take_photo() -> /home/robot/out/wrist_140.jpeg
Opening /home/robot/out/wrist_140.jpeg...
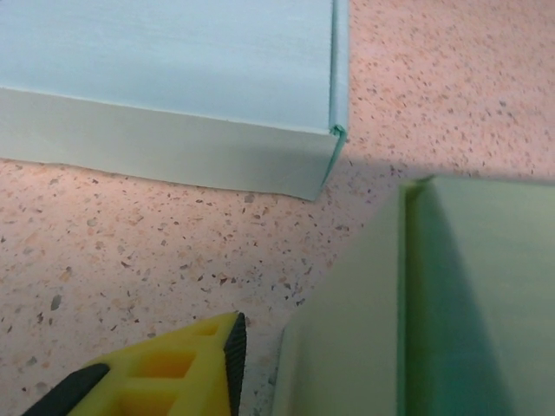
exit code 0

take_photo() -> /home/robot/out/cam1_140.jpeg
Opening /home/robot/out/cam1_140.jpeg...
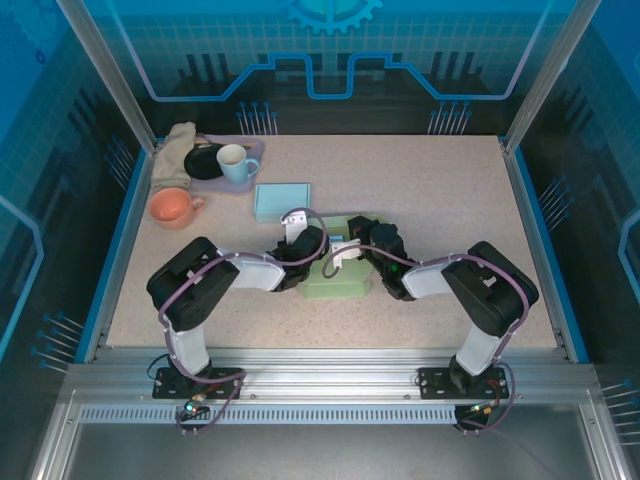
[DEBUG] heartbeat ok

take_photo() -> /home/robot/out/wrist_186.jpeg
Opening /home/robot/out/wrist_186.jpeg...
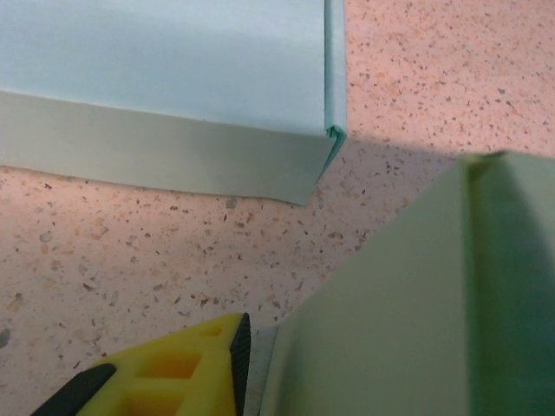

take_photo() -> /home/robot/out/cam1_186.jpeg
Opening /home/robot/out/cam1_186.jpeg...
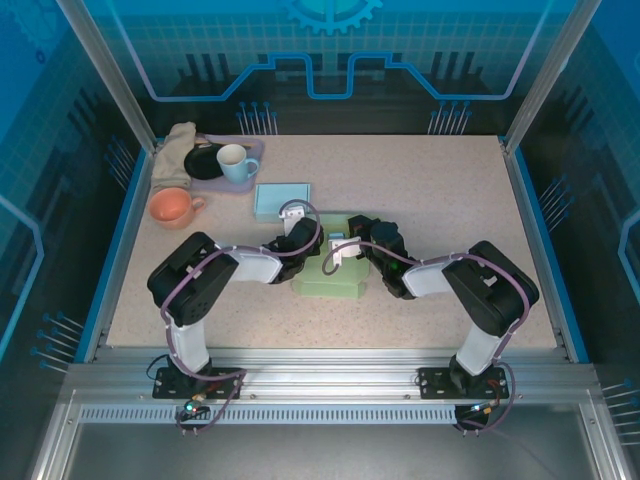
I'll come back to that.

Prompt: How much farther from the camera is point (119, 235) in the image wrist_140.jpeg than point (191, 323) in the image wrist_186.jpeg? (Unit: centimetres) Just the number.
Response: 2.4

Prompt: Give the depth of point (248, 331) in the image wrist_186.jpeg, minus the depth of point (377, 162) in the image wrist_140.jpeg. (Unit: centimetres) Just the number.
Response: -8.1

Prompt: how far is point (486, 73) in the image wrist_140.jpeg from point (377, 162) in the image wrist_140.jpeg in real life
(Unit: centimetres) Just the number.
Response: 11.7

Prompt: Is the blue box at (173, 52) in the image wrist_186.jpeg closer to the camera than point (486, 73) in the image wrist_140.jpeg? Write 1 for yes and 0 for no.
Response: 1

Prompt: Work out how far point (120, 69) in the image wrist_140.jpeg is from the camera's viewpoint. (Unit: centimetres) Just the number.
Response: 12.6

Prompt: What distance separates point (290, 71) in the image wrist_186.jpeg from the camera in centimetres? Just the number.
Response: 11.3

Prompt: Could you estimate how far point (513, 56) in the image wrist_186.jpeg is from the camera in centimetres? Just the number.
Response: 20.9

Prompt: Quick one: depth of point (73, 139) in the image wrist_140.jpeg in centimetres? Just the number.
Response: 13.5

